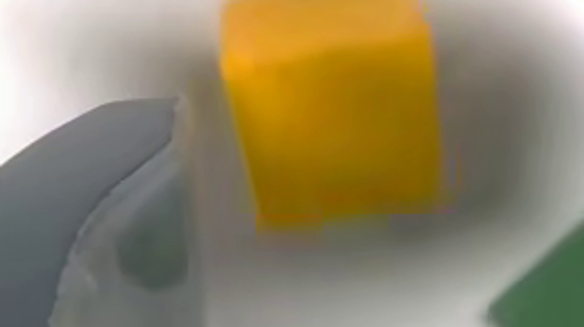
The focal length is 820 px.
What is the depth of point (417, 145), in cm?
16.3
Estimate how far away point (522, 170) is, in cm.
21.2
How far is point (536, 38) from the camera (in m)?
0.193
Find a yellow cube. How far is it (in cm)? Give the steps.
Position in the image: (329, 55)
Edges: (236, 121), (435, 81)
Size in pixels = sqrt((435 - 236)**2 + (121 - 81)**2) = 203 px
True size ~ 3.9 cm
Distance from the camera = focal length * true size / size in pixels = 820 * 3.9 / 203 = 15.8 cm
